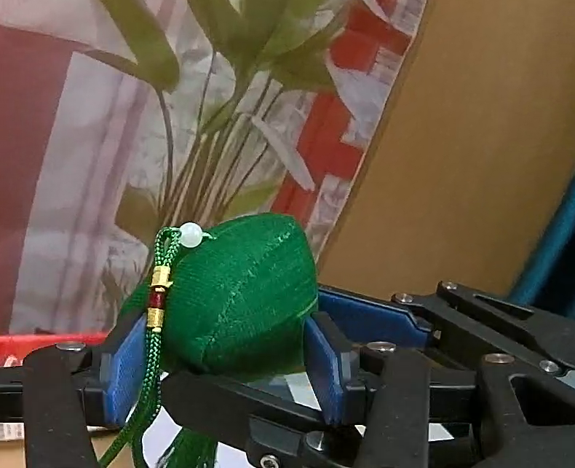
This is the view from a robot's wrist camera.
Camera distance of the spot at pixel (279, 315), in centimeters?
~14.3 centimeters

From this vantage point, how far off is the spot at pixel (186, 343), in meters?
~0.138 meters

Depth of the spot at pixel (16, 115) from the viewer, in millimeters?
~428 millimeters

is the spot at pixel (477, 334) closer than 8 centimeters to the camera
No

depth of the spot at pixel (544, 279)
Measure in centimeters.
~68.2 centimeters

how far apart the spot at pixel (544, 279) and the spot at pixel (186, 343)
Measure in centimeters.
~66.4 centimeters

